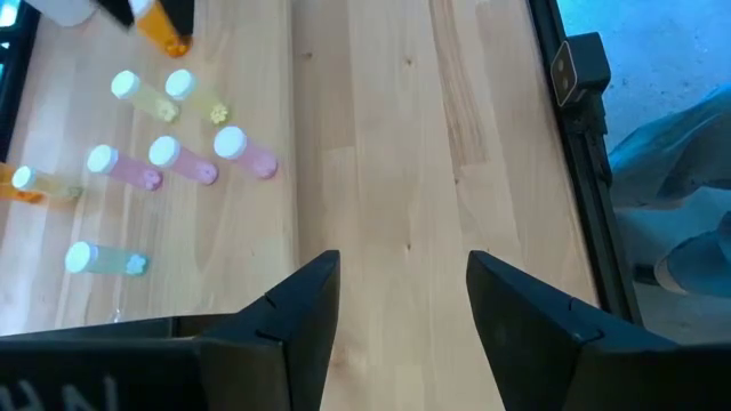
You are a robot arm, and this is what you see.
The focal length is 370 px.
Query: With image rows numbered from the top starting at zero, is the row number of the small bottle at (130, 90) smaller than that of the pink bottle at (171, 155)?
Result: Yes.
Query: Would an arrow drawn from the gripper pointing toward the pink bottle at (171, 155) aim to the right or left?
Result: Left.
